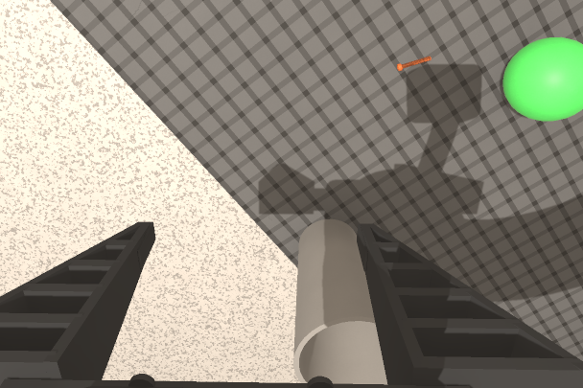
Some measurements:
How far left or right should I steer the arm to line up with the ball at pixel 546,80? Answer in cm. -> Around 15.6 cm to the right.
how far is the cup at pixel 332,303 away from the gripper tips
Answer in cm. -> Close to 11.1 cm.
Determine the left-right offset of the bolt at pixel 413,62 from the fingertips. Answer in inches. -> Close to 3.6 in to the right.
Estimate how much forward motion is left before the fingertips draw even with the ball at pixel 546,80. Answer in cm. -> Roughly 11.5 cm.
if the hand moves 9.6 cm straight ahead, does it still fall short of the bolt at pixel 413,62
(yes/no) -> Yes.
